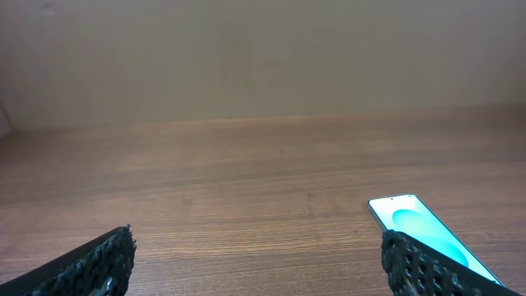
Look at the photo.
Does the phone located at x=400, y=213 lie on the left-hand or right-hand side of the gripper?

right

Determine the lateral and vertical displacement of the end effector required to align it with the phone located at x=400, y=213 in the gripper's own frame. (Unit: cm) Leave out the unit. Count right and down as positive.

[17.0, 14.4]

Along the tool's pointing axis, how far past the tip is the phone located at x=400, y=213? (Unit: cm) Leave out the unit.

18.9

